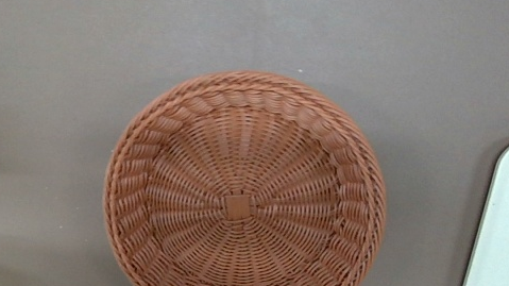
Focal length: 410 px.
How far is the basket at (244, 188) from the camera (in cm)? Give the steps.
Physical size ≈ 28.8 cm
Edges: (104, 204), (385, 204)
Apparent size = 385 - 104 = 281 px
Distance = focal length * physical size / apparent size = 410 * 28.8 / 281 = 42.0 cm
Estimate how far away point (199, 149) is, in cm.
45.9
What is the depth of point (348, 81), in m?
0.426
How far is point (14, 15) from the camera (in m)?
0.457
